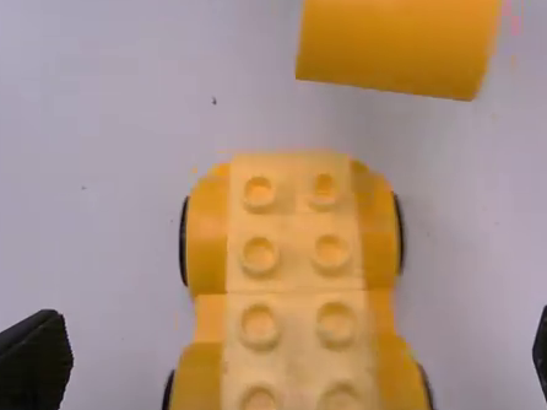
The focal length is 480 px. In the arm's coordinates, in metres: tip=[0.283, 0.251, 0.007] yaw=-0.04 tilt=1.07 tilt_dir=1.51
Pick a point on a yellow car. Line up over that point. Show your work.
Yellow car: pixel (296, 289)
Where the gripper would land: (299, 344)
Error right in the picture ≈ -0.001 m
Error up in the picture ≈ 0.012 m
Picture right, in the arm's axes = (cos(yaw), sin(yaw)) = (cos(-0.04), sin(-0.04)) = (0.999, -0.040)
Picture up, in the arm's axes = (-sin(yaw), cos(yaw)) = (0.040, 0.999)
Move = error right · picture right + error up · picture up = -0.001 · (0.999, -0.040) + 0.012 · (0.040, 0.999) = (-0.001, 0.012) m
Goal = tip + move = (0.283, 0.251) + (-0.001, 0.012) = (0.282, 0.263) m
Length of the move = √((-0.001)² + 0.012²) = 0.012 m
Lined up before moving (within 0.02 m)? 0.012 < 0.02, so yes
